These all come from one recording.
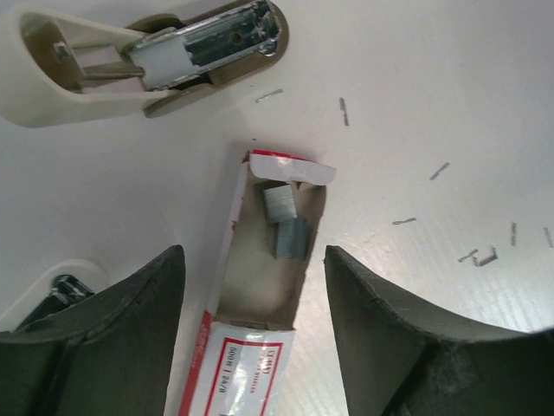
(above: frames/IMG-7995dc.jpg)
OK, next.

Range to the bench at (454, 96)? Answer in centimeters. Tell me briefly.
Roughly 18.2 centimeters from the viewpoint.
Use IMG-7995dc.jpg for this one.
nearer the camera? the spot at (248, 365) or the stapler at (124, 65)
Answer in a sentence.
It looks like the stapler at (124, 65) is nearer.
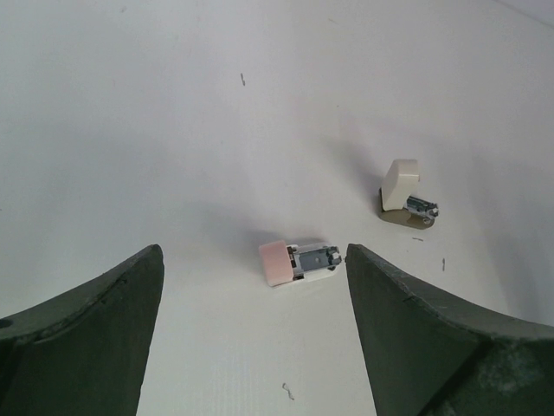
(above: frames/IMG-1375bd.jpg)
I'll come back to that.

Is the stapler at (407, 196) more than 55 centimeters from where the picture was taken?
No.
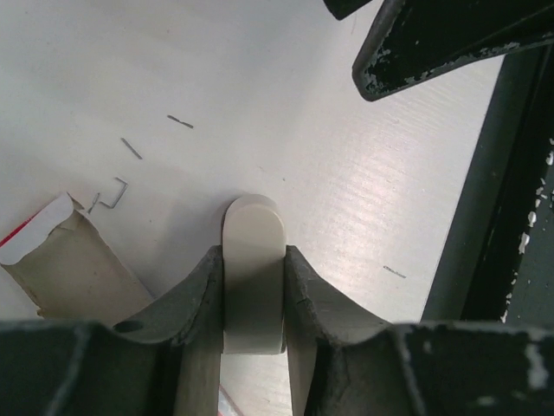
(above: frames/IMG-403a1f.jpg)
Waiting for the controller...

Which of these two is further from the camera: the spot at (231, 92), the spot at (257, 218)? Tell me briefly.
The spot at (231, 92), I'd say.
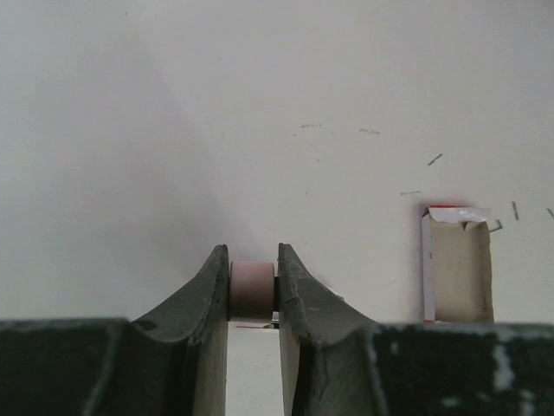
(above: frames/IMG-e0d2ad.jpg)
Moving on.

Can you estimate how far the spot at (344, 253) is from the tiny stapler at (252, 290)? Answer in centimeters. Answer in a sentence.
It's about 11.4 centimeters.
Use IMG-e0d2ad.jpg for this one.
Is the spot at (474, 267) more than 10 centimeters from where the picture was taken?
Yes.
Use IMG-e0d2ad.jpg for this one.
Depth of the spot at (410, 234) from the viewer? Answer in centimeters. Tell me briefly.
About 23.2 centimeters from the camera.
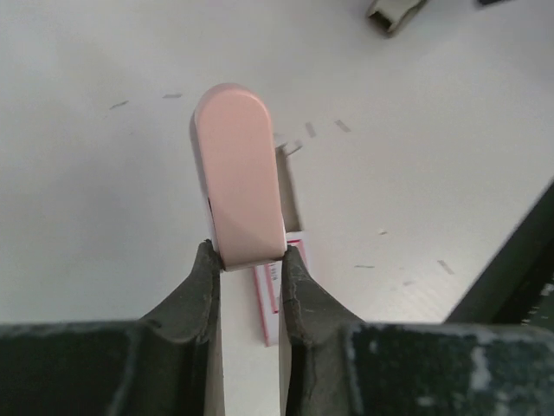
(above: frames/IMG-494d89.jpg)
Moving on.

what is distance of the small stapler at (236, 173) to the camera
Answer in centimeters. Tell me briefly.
11.7 centimeters, roughly.
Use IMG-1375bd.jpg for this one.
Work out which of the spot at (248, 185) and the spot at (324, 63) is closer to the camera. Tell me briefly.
Closer: the spot at (248, 185)
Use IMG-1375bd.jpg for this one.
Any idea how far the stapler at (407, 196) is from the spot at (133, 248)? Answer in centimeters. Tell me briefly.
Roughly 20.7 centimeters.
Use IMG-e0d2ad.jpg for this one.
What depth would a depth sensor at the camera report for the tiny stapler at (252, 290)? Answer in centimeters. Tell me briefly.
12.3 centimeters or so.
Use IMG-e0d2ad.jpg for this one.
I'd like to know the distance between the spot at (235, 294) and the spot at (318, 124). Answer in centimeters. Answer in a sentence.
I get 15.7 centimeters.
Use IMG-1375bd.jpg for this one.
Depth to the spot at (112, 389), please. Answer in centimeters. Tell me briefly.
Somewhere near 9.4 centimeters.
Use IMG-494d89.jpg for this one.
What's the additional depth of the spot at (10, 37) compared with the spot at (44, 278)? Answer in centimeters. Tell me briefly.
Around 3.7 centimeters, I think.
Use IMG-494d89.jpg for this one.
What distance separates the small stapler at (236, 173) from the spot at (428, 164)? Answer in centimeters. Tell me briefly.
~20.8 centimeters
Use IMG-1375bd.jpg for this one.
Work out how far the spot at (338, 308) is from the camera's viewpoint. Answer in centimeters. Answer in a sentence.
I'd estimate 29.1 centimeters.
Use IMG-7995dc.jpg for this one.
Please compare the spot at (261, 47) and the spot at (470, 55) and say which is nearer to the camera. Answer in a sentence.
The spot at (261, 47) is nearer.
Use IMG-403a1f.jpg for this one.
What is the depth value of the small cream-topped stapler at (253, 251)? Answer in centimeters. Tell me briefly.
Somewhere near 13.3 centimeters.
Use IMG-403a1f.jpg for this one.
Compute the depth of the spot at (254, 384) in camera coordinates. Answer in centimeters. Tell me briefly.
About 16.7 centimeters from the camera.
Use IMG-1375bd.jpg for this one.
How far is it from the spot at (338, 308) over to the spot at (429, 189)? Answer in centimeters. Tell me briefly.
~17.0 centimeters
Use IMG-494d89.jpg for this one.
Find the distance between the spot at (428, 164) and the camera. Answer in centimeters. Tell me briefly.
Estimated at 28.2 centimeters.
